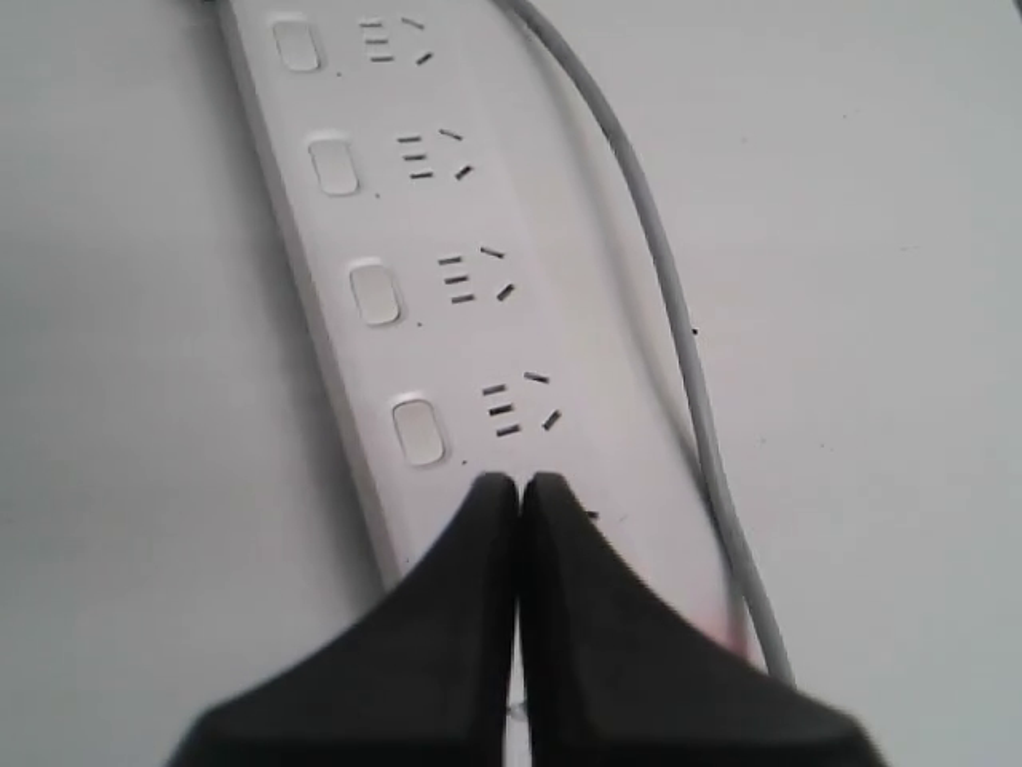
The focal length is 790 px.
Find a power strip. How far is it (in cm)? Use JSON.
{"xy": [431, 307], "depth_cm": 22.8}
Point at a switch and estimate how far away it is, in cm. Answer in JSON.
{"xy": [417, 424], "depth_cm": 21.6}
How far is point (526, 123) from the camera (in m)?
0.297
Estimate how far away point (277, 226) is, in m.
0.249
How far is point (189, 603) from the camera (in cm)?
20.9
